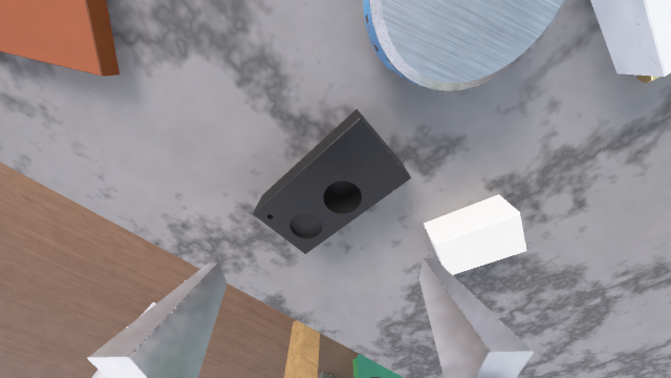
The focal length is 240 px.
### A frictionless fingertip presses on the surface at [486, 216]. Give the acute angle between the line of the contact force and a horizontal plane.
About 0°

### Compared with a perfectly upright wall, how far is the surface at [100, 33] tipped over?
About 0°

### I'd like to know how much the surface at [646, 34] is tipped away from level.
About 90°

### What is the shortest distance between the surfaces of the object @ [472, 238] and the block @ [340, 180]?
About 6 cm

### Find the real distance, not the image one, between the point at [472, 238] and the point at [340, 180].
About 11 cm

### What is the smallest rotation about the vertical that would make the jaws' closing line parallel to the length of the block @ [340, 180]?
About 41°

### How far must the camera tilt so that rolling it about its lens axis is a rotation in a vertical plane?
About 61°

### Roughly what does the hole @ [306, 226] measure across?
About 2 cm

